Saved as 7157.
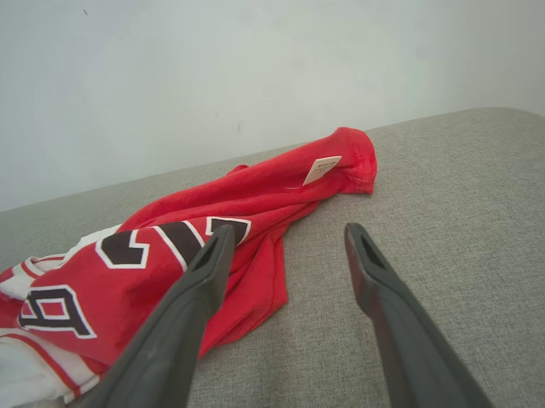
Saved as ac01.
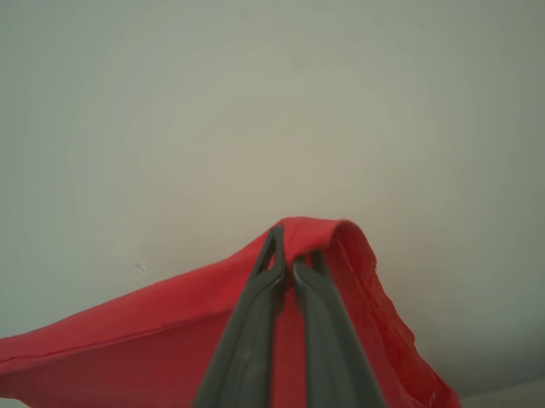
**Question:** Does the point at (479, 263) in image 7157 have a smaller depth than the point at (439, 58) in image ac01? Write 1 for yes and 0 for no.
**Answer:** 1

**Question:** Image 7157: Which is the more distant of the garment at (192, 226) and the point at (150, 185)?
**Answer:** point at (150, 185)

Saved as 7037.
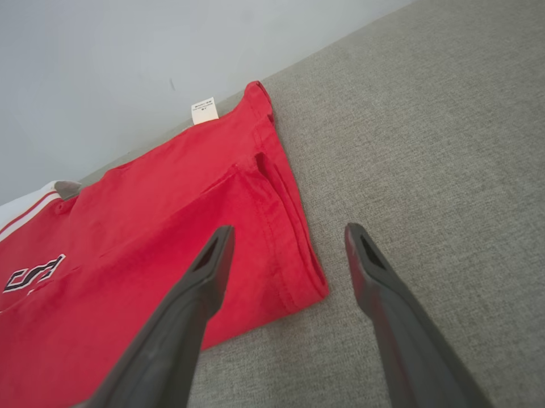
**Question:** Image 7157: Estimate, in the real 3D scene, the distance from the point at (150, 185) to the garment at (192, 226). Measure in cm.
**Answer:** 24.2

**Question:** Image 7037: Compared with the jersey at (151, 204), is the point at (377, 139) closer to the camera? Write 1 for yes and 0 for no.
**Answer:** 1

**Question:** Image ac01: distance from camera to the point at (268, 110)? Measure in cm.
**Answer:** 29.4

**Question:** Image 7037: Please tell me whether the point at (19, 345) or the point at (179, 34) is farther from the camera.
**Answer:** point at (179, 34)

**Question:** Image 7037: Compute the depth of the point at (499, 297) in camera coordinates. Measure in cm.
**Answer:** 9.7

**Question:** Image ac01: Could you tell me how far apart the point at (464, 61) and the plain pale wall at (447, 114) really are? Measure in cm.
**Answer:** 4.3

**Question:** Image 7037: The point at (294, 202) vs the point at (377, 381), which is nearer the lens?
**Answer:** point at (377, 381)

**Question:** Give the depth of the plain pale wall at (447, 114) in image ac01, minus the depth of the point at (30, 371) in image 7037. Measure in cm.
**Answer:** 6.1

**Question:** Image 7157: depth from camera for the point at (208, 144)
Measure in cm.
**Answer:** 57.9

